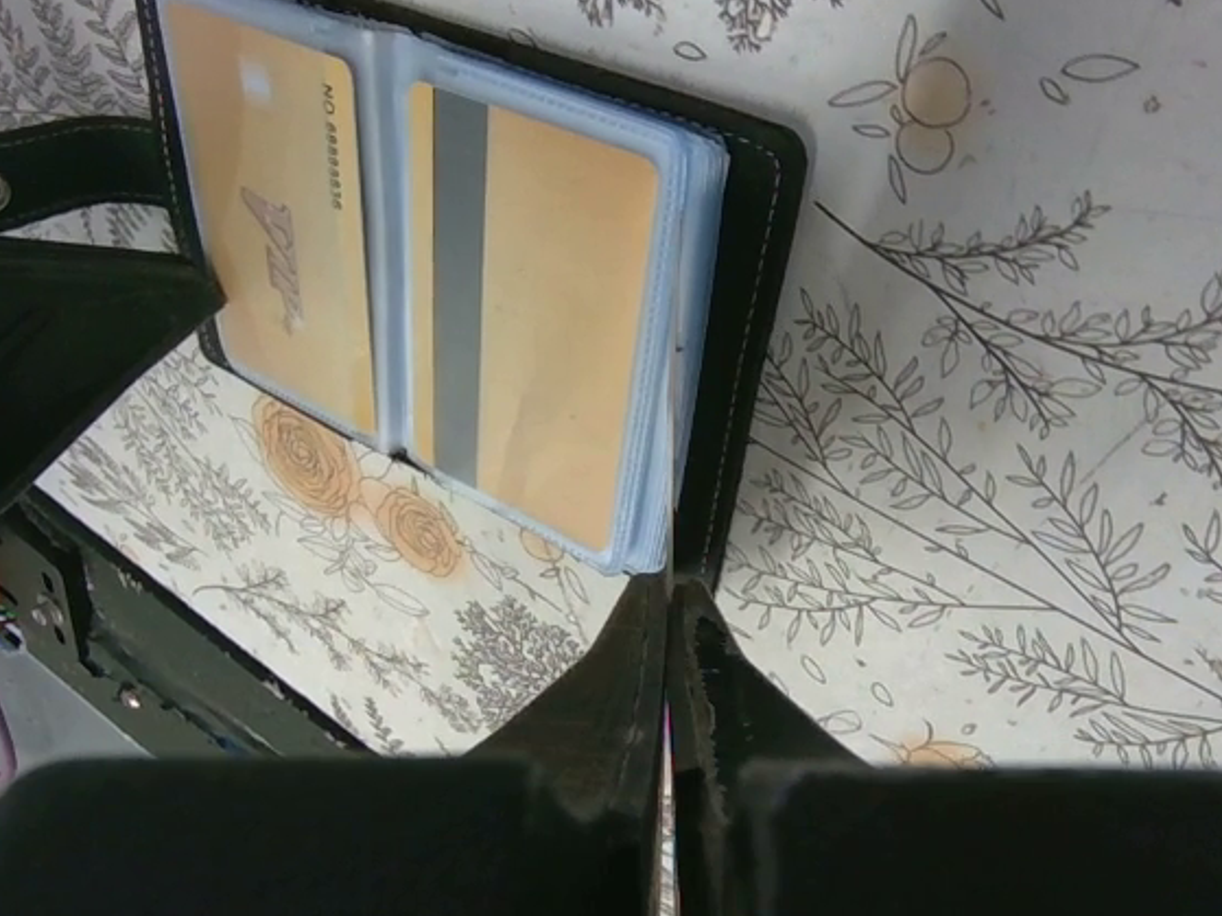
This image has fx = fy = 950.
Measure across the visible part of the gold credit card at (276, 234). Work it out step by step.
Real span: about 8.5 cm
Opposite edges: (256, 29), (293, 401)
Span in pixels = sqrt((293 - 256)^2 + (401 - 29)^2) = 374 px
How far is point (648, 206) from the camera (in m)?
0.155
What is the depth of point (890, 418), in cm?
16.6
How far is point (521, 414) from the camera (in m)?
0.194
